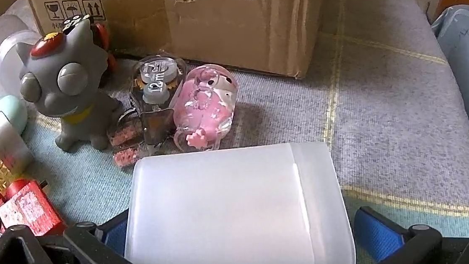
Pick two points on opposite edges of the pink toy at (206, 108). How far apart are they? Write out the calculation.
Physical size ≈ 3.3 cm
Edges: (175, 103), (233, 113)
Size in pixels = √((233 - 175)² + (113 - 103)²) = 59 px
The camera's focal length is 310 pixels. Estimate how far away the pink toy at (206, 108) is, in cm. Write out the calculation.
Distance from the camera = focal length × physical size / size in pixels = 310 × 3.3 / 59 = 17.3 cm
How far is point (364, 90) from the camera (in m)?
0.214
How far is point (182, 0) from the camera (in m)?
0.183
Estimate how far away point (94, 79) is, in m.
0.152
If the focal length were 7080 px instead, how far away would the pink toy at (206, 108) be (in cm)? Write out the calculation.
Distance from the camera = focal length × physical size / size in pixels = 7080 × 3.3 / 59 = 396.0 cm
